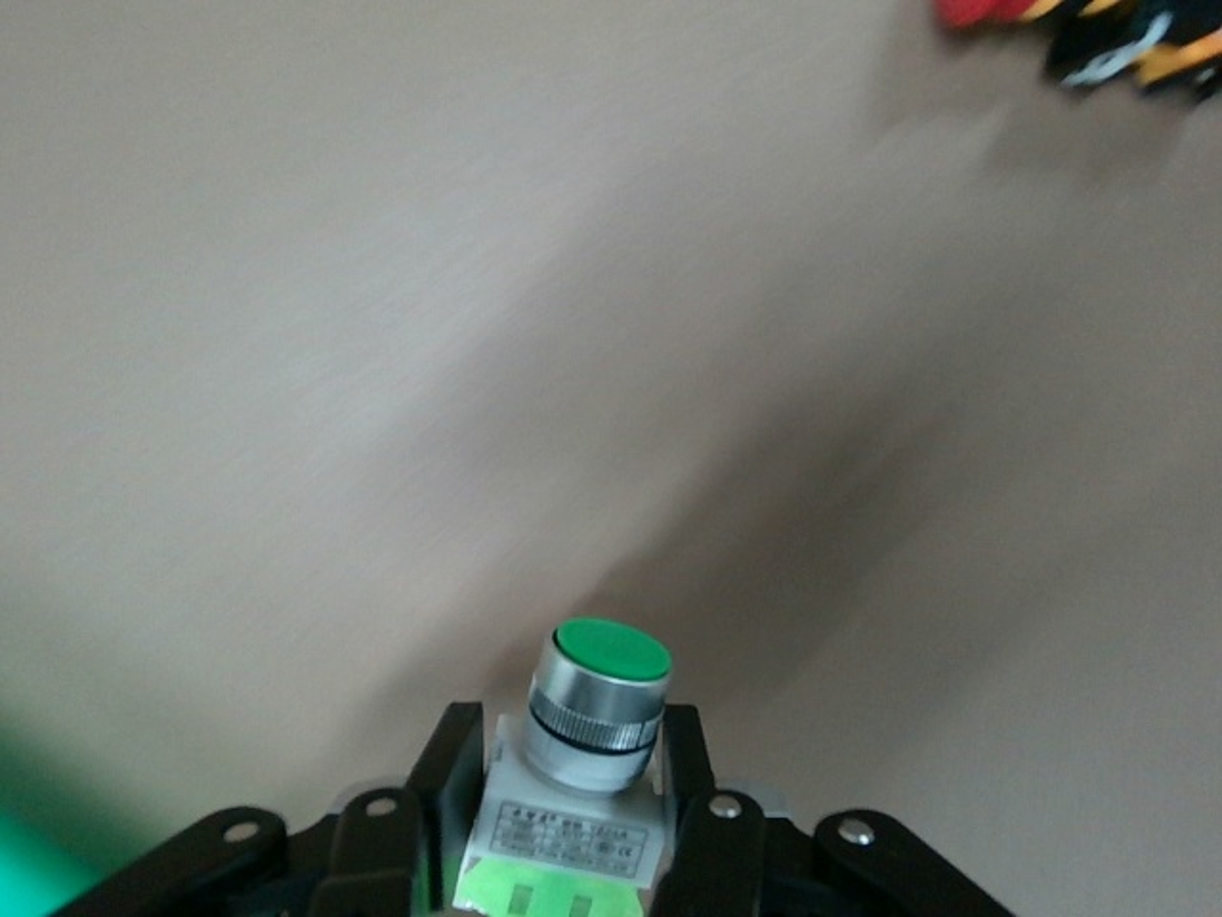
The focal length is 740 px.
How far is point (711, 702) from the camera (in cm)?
20.1
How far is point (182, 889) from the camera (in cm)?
9.5
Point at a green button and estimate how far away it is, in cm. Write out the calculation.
Location: (617, 650)
Opposite edges: (556, 630), (669, 668)
Apparent size = √((669 − 556)² + (668 − 630)²) = 119 px
True size ≈ 2.3 cm
Distance = focal length × true size ÷ apparent size = 740 × 2.3 ÷ 119 = 14.3 cm
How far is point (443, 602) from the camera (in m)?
0.193
